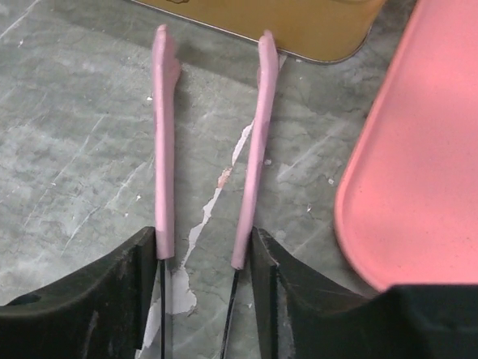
> Which side of the fingers is the pink tray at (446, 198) on, and how far over?
[1] left: 10.3 cm
[2] right: 10.3 cm
2
> depth from camera for the pink tray
[1] 14.9 cm
[2] 21.2 cm
[3] 30.4 cm
1
